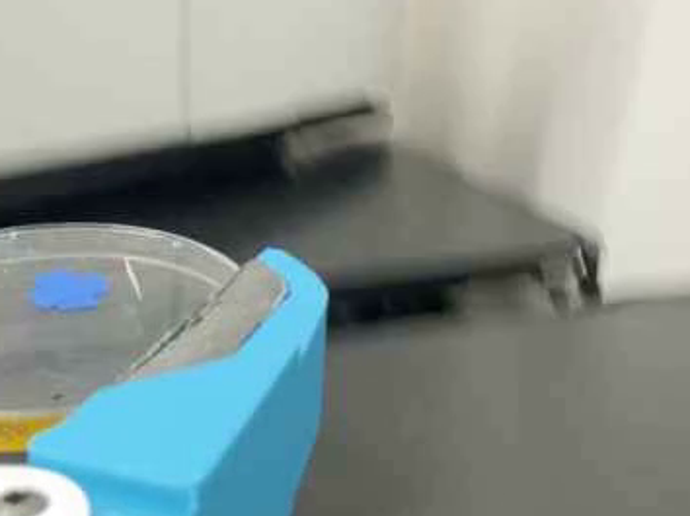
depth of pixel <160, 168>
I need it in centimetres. 41.4 cm
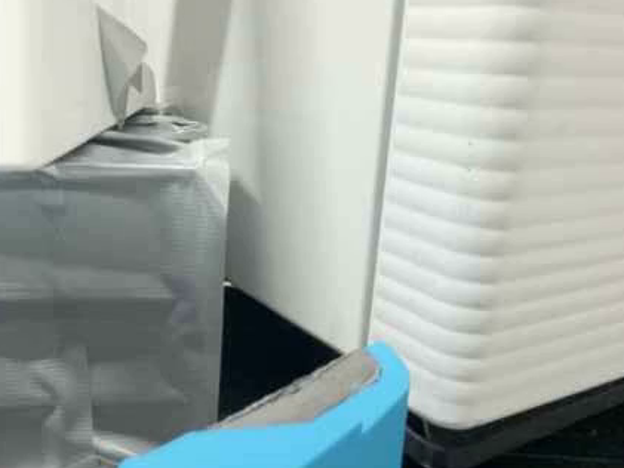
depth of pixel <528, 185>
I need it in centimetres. 16.8 cm
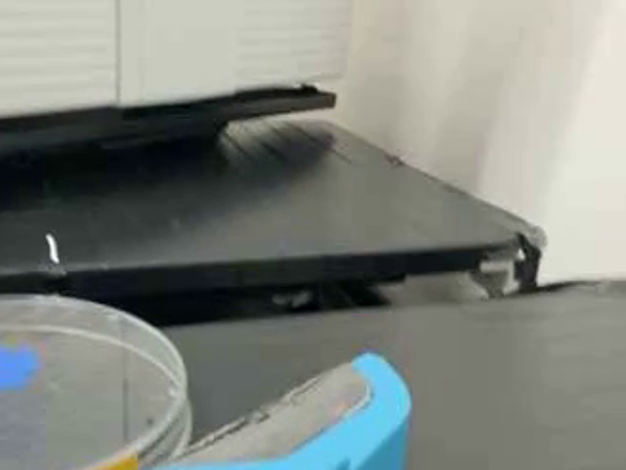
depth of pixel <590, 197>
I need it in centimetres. 41.6 cm
